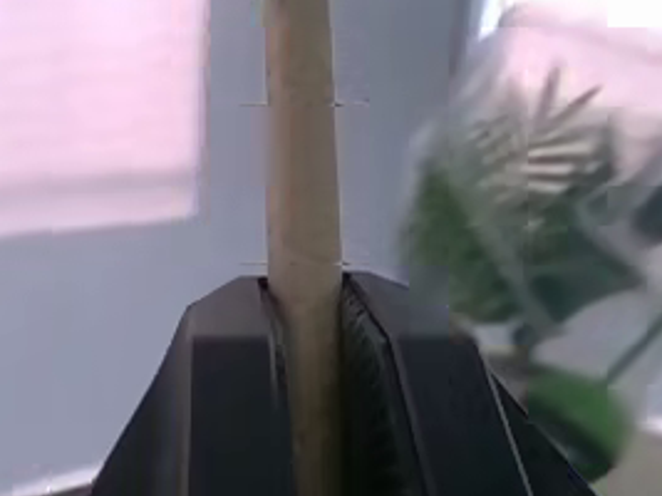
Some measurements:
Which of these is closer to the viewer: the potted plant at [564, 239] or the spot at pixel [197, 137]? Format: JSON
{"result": "potted plant at [564, 239]"}
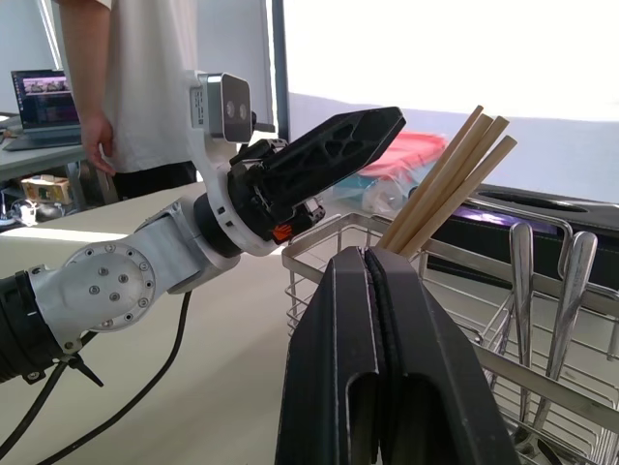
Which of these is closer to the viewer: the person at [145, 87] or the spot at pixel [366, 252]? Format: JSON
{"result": "spot at pixel [366, 252]"}
